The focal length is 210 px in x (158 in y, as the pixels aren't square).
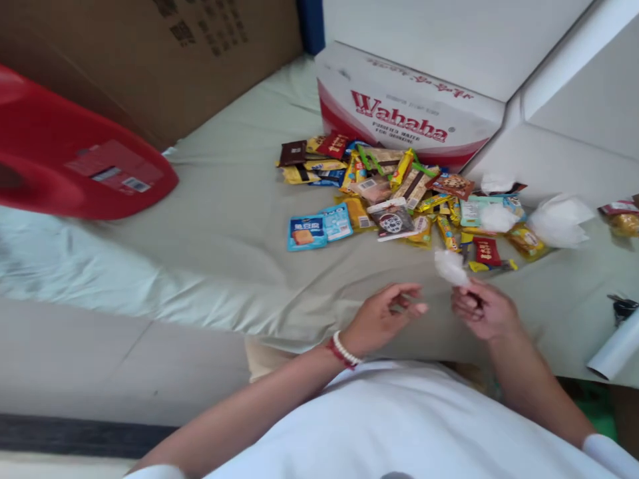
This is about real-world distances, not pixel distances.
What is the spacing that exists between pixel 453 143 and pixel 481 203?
0.171 m

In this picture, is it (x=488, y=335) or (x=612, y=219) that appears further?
(x=612, y=219)

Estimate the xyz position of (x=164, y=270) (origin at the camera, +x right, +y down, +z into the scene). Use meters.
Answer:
(-0.221, 0.062, 0.430)

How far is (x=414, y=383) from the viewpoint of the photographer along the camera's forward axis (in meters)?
0.236

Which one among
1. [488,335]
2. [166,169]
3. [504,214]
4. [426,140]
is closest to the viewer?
[488,335]

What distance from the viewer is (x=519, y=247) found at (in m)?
0.357

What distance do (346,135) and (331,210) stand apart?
0.234 m

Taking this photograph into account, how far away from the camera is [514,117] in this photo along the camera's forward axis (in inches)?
10.33

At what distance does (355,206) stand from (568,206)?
474mm

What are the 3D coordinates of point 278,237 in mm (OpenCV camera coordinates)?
(-69, -6, 438)

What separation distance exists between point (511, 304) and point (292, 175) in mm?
481

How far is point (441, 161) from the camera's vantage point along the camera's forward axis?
16.39 inches

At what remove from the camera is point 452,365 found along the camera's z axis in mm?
376

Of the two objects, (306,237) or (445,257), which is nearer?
(445,257)

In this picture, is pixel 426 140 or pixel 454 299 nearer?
pixel 454 299

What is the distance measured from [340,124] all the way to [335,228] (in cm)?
29.2

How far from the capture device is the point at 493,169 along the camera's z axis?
0.343 metres

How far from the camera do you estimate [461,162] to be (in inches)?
15.48

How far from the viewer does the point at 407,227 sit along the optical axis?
0.376m

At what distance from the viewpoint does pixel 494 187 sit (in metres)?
0.362

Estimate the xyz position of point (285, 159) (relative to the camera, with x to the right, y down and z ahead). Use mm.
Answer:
(-61, -212, 471)

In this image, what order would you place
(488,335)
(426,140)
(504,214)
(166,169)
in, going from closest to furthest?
(488,335)
(504,214)
(426,140)
(166,169)

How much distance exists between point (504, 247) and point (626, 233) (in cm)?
40.0
